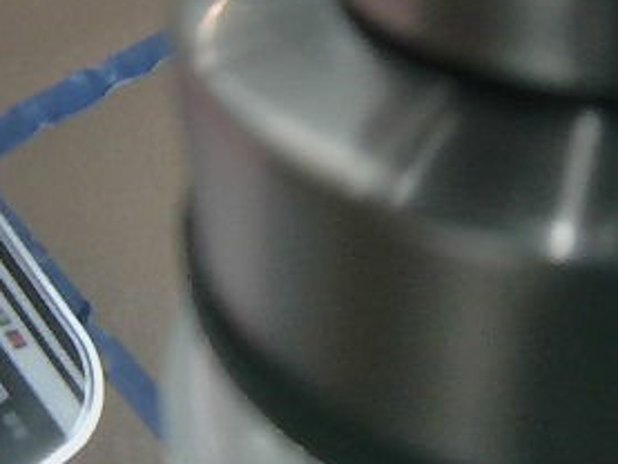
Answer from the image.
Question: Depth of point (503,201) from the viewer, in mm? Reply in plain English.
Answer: Relative to the camera, point (503,201) sits at a depth of 237 millimetres.

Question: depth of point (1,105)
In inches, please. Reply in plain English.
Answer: Point (1,105) lies at roughly 11.0 inches from the camera.

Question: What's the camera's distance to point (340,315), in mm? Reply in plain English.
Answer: Looking through the camera, point (340,315) is about 244 millimetres away.

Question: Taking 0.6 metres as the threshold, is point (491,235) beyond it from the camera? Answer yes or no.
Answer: no

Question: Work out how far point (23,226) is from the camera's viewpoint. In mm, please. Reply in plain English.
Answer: Relative to the camera, point (23,226) sits at a depth of 268 millimetres.

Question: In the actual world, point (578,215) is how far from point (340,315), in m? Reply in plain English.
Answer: The actual distance between point (578,215) and point (340,315) is close to 0.061 metres.

